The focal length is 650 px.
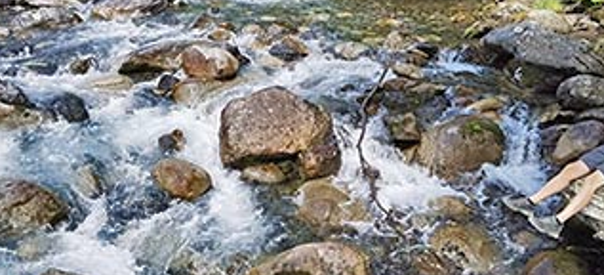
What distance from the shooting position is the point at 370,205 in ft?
22.8

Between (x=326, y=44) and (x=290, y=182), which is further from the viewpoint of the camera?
(x=326, y=44)

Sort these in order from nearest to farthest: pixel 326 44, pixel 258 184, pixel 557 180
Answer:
pixel 557 180 → pixel 258 184 → pixel 326 44

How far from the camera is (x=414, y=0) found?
14.9 m

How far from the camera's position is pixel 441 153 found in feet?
25.1

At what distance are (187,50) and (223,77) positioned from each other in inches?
32.2

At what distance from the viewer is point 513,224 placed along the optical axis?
6.70 meters

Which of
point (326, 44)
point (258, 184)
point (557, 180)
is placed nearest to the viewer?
point (557, 180)

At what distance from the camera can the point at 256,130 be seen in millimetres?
7353

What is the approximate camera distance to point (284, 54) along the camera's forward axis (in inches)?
421

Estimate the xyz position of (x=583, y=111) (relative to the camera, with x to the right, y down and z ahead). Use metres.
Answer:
(3.49, -0.34, 8.41)

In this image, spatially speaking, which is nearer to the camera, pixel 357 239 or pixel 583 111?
pixel 357 239

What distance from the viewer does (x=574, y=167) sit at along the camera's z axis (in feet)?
19.2

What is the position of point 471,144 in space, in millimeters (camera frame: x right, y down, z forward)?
(1936, 60, 7699)

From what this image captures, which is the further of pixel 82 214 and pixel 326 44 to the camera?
pixel 326 44

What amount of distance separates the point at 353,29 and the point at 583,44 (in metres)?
3.96

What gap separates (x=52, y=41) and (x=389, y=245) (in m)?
7.61

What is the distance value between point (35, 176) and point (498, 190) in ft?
16.4

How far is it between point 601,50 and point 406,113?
385cm

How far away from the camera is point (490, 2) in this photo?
14.3 metres

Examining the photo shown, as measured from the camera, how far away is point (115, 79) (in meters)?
9.54

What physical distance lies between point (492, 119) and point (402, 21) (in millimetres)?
4975

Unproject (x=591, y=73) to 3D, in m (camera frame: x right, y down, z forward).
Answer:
(3.94, -0.90, 9.20)
